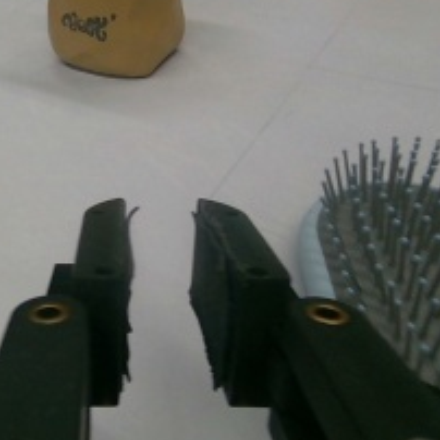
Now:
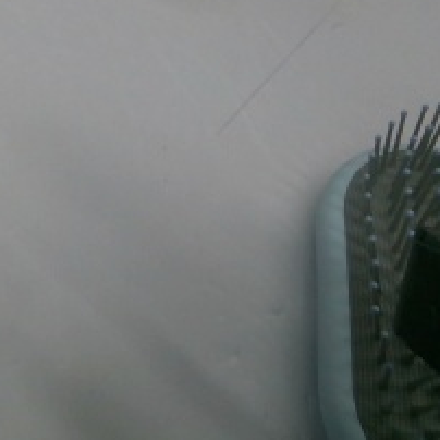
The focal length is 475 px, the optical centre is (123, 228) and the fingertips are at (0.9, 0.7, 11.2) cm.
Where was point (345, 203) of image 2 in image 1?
[317, 231]
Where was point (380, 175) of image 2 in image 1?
[339, 205]
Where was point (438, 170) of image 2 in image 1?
[383, 194]
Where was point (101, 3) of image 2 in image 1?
[93, 129]
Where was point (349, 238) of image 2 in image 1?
[326, 256]
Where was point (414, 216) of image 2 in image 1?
[372, 230]
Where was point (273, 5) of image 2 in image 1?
[233, 107]
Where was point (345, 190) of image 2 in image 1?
[316, 221]
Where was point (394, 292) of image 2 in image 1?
[374, 288]
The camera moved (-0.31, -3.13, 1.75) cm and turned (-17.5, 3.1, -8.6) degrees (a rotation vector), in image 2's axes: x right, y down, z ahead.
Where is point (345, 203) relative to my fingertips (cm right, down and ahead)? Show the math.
Match in image 1: (317, 231)
Lens distortion: small
With the camera's turn undone = (317, 231) rotated by (17.5, -3.1, 8.6) degrees = (302, 112)
Shift in y = 112 - 203 = -91 px
Pixels from centre = 112 - 228 = -116 px
Depth = (focal length * move down - pixels from centre * move ahead) / shift = (475 * (-3.13) - (-116) * 1.75) / (-91) = (-1486.75 - (-203)) / (-91) = -1283.75 / (-91) = 14.1 cm
Right of the camera = (x - centre x) * depth / focal length = (345 - 123) * 14.1 / 475 = 6.6 cm
Down from the camera = (y - centre y) * depth / focal length = (203 - 228) * 14.1 / 475 = -0.7 cm
Offset = (right, down, depth) - fingertips = (6.6, -0.7, 14.1) - (0.9, 0.7, 11.2) = (5.7, -1.4, 2.9) cm
Between the fingers? no
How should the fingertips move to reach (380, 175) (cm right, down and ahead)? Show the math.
Match in image 1: (339, 205)
Lens distortion: small
With the camera's turn undone = (339, 205) rotated by (17.5, -3.1, 8.6) degrees = (331, 88)
Shift in y = 88 - 175 = -87 px
Pixels from centre = 88 - 228 = -140 px
Depth = (focal length * move down - pixels from centre * move ahead) / shift = (475 * (-3.13) - (-140) * 1.75) / (-87) = (-1486.75 - (-245)) / (-87) = -1241.75 / (-87) = 14.3 cm
Right of the camera = (x - centre x) * depth / focal length = (380 - 123) * 14.3 / 475 = 7.7 cm
Down from the camera = (y - centre y) * depth / focal length = (175 - 228) * 14.3 / 475 = -1.6 cm
Offset = (right, down, depth) - fingertips = (7.7, -1.6, 14.3) - (0.9, 0.7, 11.2) = (6.8, -2.3, 3.1) cm
Between the fingers? no
